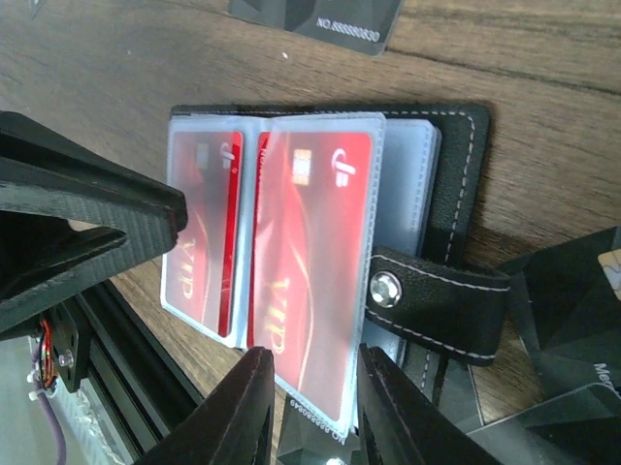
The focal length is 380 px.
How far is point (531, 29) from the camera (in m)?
0.090
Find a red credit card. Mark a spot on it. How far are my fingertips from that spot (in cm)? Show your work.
Where the fingertips would meet: pixel (314, 368), depth ≈ 9.5 cm
Red credit card: pixel (311, 228), depth ≈ 11.7 cm
Forward = object depth − fingertip depth = 11.7 − 9.5 = 2.2 cm
Right of the fingertips ≈ -0.1 cm
Down from the fingertips ≈ -3.6 cm
Distance = √(forward² + right² + down²) = √(2.2² + (-0.1)² + (-3.6)²) = 4.2 cm
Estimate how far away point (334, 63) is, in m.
0.129
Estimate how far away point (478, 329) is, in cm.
8.7
